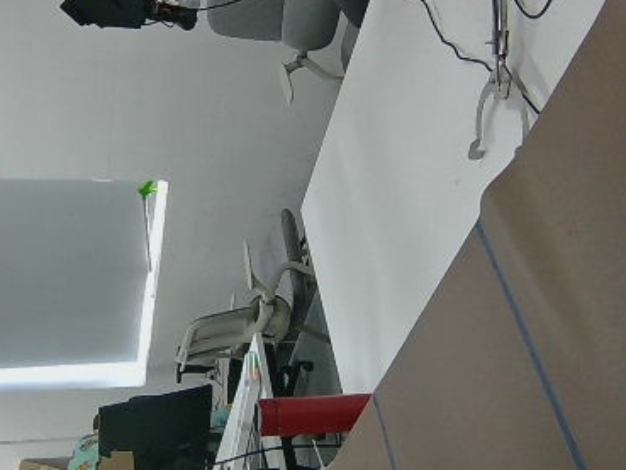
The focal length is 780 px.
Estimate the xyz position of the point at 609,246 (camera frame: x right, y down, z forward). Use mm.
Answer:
(246, 9, 673)

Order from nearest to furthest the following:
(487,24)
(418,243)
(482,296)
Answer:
(482,296) → (487,24) → (418,243)

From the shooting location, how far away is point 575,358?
722 millimetres

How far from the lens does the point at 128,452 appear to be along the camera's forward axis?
2.162 metres

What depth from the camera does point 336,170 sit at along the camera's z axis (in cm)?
164.2

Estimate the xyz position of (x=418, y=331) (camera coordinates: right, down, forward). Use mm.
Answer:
(136, 126, 1040)

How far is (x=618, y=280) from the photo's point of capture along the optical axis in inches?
26.19

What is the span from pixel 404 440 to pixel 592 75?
0.584 metres

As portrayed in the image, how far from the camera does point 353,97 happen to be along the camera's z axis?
1550mm

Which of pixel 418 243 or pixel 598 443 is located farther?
pixel 418 243

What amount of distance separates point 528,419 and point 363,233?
73.3 centimetres

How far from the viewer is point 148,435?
2.178 metres

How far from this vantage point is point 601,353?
68.9 centimetres

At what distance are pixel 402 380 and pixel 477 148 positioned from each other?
0.332 metres

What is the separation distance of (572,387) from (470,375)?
19.0 centimetres

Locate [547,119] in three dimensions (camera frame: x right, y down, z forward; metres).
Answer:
(0.220, -0.109, 0.756)

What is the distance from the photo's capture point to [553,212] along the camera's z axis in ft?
2.452

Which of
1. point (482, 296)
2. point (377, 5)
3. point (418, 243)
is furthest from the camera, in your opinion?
point (377, 5)

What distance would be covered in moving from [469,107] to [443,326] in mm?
329

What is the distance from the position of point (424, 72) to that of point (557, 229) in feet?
1.838

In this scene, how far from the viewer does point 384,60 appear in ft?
4.583

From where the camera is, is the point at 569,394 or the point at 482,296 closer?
the point at 569,394

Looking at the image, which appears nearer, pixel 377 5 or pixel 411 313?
pixel 411 313
